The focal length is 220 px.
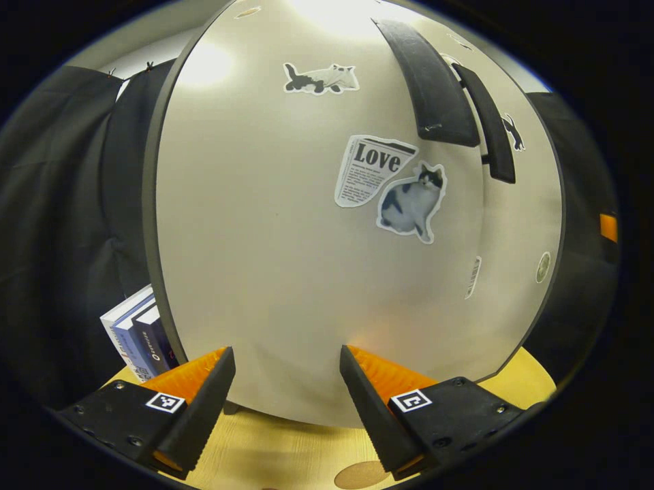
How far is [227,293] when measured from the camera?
0.150m

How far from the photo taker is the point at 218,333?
16.2cm

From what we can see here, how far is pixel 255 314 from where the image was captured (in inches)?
5.96

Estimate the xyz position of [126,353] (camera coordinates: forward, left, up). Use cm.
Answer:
(17.7, 28.7, -18.7)

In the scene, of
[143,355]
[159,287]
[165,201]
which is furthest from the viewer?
[143,355]

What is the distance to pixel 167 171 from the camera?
130 mm

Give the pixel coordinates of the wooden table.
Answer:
(276, 452)

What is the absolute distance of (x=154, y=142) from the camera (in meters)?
0.124

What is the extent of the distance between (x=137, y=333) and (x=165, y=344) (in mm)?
44

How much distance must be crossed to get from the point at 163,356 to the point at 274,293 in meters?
0.224

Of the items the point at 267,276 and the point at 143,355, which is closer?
the point at 267,276

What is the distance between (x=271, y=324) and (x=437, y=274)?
0.411 feet

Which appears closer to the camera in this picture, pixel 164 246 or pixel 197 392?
pixel 197 392

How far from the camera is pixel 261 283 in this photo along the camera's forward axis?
0.144 metres

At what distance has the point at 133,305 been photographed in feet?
0.762

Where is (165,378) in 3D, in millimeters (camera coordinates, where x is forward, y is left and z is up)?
(69, 80, -81)

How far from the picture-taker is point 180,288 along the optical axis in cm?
15.6

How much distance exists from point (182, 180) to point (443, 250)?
0.190m
